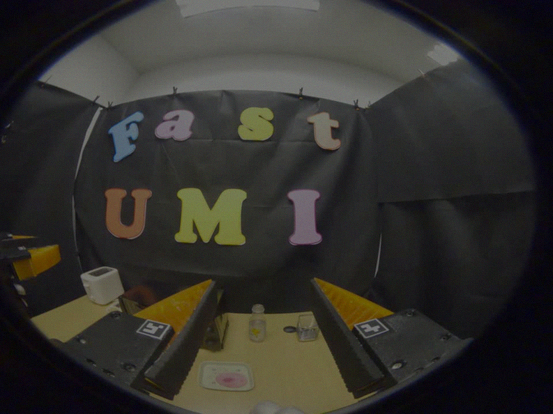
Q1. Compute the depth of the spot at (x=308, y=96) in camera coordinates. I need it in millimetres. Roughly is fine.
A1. 1073 mm.

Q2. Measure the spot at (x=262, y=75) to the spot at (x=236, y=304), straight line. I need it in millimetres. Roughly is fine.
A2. 1768 mm.

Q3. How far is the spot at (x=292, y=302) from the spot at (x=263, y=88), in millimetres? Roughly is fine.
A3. 1538 mm.

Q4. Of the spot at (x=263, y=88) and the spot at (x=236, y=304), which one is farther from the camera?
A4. The spot at (x=263, y=88).

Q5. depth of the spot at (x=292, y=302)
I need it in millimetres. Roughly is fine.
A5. 835 mm.

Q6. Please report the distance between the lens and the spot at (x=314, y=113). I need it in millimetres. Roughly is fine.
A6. 1048 mm.

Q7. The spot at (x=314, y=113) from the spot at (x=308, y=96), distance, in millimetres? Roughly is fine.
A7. 192 mm.

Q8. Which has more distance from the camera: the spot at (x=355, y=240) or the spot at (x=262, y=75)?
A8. The spot at (x=262, y=75).

